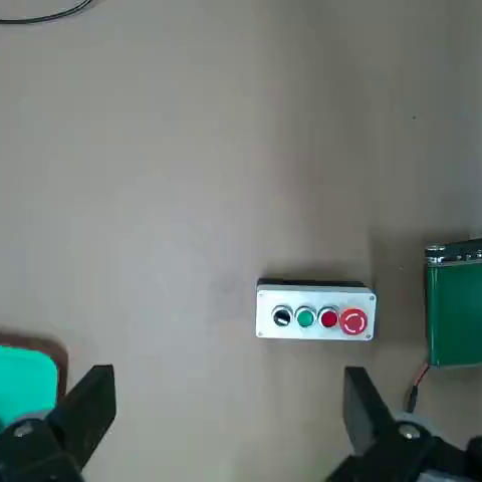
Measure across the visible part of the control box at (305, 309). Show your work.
True size ≈ 17.2 cm
Opposite edges: (255, 308), (375, 311)
Apparent size = √((375 − 255)² + (311 − 308)²) = 120 px
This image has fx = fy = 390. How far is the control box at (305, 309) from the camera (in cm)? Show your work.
Distance = focal length × true size ÷ apparent size = 390 × 17.2 ÷ 120 = 55.9 cm
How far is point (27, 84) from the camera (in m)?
0.569
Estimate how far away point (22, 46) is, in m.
0.561
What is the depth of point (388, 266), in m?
0.616
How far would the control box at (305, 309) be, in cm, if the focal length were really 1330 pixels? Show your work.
Distance = focal length × true size ÷ apparent size = 1330 × 17.2 ÷ 120 = 190.6 cm
